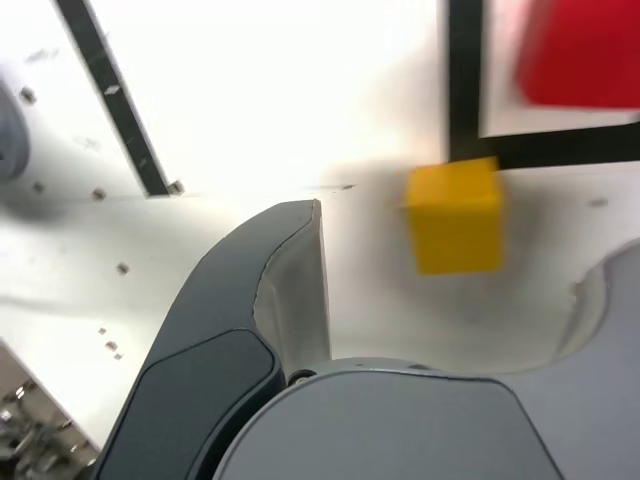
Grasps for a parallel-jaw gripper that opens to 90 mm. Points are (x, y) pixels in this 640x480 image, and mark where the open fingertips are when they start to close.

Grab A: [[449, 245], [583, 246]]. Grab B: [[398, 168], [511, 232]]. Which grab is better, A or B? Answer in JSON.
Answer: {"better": "B", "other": "finger_hits_object"}

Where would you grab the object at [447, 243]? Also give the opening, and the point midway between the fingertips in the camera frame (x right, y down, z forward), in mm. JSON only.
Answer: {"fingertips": [[392, 213], [518, 199]], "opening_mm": 62, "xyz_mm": [70, -17, 200]}

